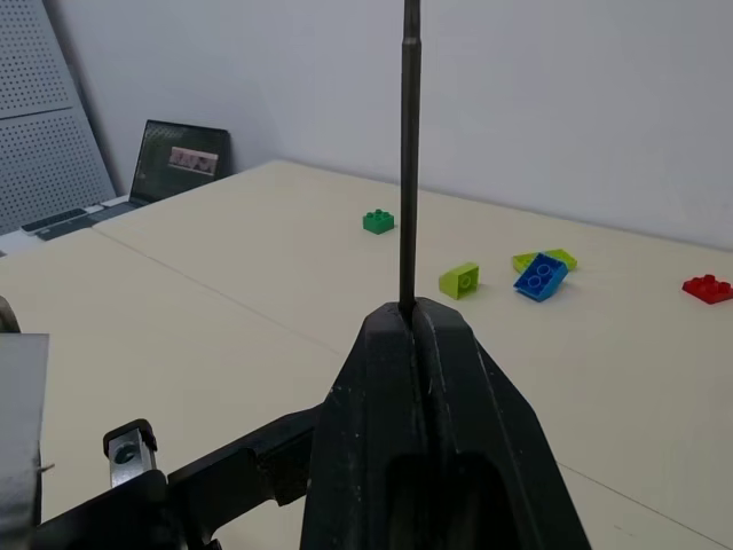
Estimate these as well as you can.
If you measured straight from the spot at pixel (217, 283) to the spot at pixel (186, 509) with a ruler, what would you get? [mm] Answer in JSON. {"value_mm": 414}
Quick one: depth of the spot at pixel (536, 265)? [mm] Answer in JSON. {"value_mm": 465}
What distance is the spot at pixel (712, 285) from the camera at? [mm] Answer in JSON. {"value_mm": 433}
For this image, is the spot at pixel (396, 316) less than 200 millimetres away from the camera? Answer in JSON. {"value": true}
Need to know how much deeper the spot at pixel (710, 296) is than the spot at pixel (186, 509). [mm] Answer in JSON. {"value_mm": 299}
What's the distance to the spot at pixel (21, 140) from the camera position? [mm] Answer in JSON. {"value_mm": 1363}
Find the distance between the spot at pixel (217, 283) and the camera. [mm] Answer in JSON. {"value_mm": 522}
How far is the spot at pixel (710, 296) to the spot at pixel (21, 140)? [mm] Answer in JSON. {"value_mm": 1705}
